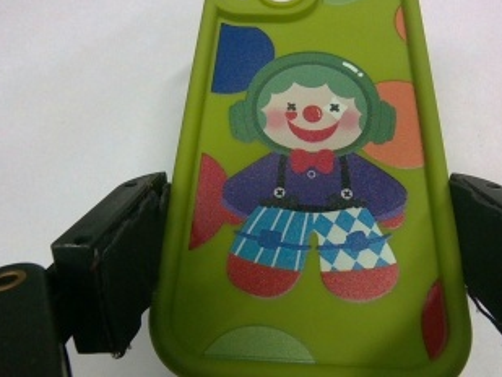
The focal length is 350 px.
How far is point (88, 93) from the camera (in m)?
0.192
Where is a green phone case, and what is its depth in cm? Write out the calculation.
Pixel: (312, 283)
Endpoints: (174, 182), (445, 182)
Apparent size = 445 - 174 = 271 px
Physical size ~ 6.8 cm
Depth = focal length * physical size / apparent size = 350 * 6.8 / 271 = 8.8 cm
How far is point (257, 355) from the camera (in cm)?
7.5
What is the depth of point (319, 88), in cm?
10.0
